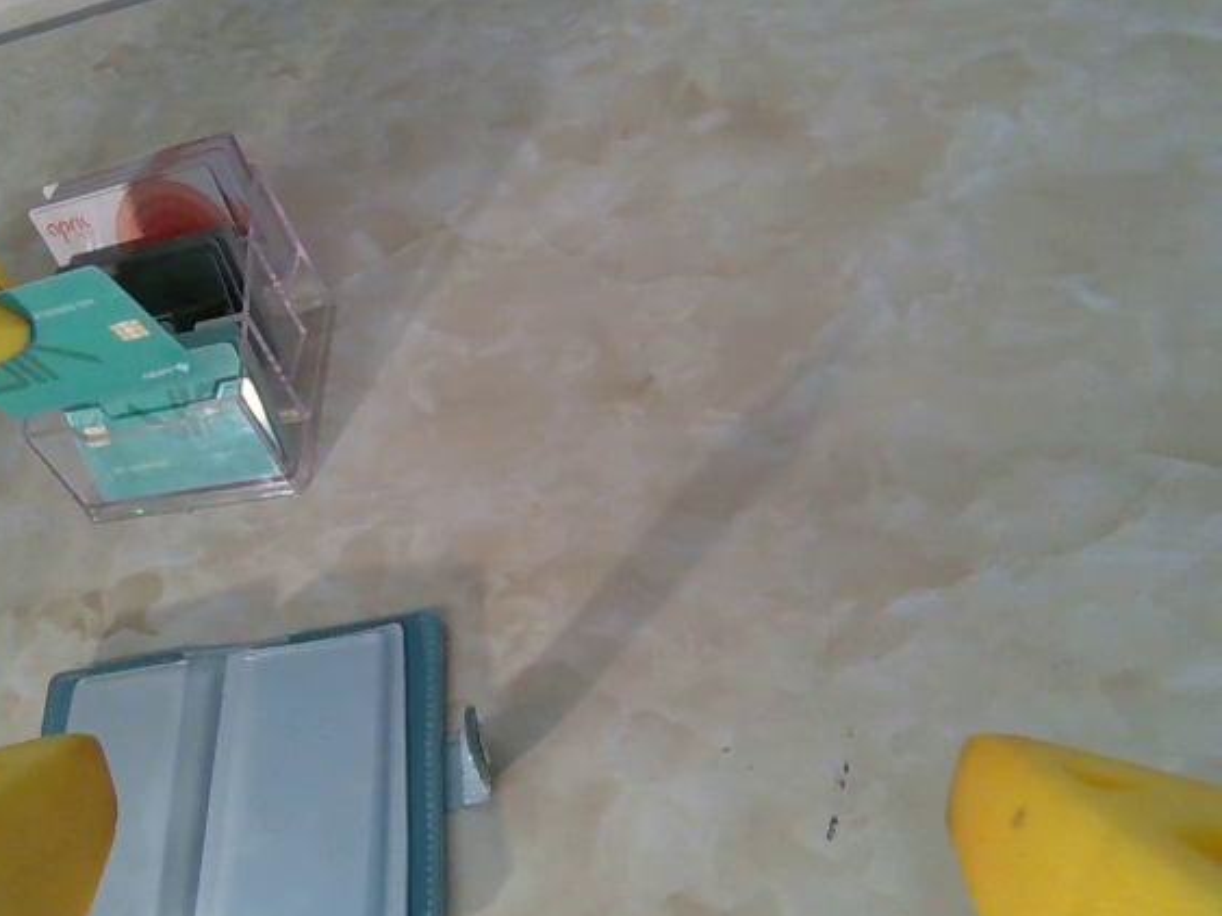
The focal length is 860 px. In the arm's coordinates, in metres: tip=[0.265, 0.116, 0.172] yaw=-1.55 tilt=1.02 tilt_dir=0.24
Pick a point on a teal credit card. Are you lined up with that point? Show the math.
Teal credit card: at (96, 348)
Going straight down, the gripper lands at: (734, 879)
Gap right in the image ≈ -0.184 m
Gap up in the image ≈ 0.163 m
Image right, in the arm's axes = (cos(yaw), sin(yaw)) = (cos(-1.55), sin(-1.55)) = (0.021, -1.000)
Image up, in the arm's axes = (-sin(yaw), cos(yaw)) = (1.000, 0.021)
Move = gap right · image right + gap up · image up = -0.184 · (0.021, -1.000) + 0.163 · (1.000, 0.021) = (0.159, 0.187) m
Target = tip + move = (0.265, 0.116) + (0.159, 0.187) = (0.424, 0.303) m
Distance to move = √(0.159² + 0.187²) = 0.245 m
Lined up (within 0.02 m)? 0.245 ≥ 0.02, so no
